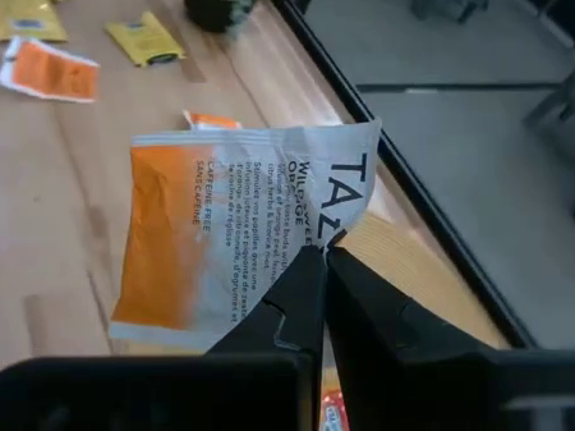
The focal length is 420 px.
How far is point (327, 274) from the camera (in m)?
0.09
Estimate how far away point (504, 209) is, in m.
2.12
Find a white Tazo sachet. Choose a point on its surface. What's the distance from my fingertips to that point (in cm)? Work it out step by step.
Where the fingertips would meet: pixel (332, 268), depth ≈ 10.9 cm
White Tazo sachet: pixel (249, 193), depth ≈ 12.2 cm
Forward = object depth - fingertip depth = 12.2 - 10.9 = 1.3 cm
Right of the fingertips ≈ -2.3 cm
Down from the fingertips ≈ -2.0 cm
Distance = √(forward² + right² + down²) = √(1.3² + (-2.3)² + (-2.0)²) = 3.3 cm
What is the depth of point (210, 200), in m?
0.12
